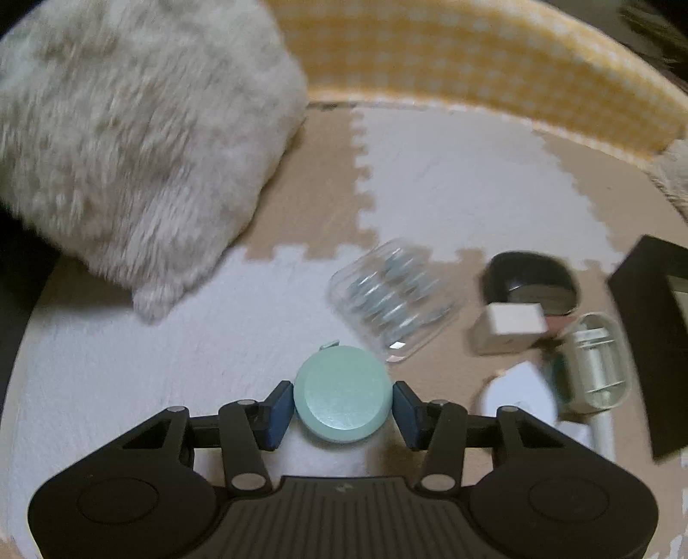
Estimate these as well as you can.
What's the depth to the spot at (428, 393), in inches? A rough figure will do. 7 inches
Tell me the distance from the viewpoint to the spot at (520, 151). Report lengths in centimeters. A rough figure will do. 35 centimeters
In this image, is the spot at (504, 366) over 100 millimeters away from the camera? Yes
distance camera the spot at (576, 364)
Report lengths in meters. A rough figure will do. 0.16 meters
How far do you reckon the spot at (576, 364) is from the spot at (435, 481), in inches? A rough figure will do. 6 inches
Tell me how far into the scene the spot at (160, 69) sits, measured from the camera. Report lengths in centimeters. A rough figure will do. 13 centimeters
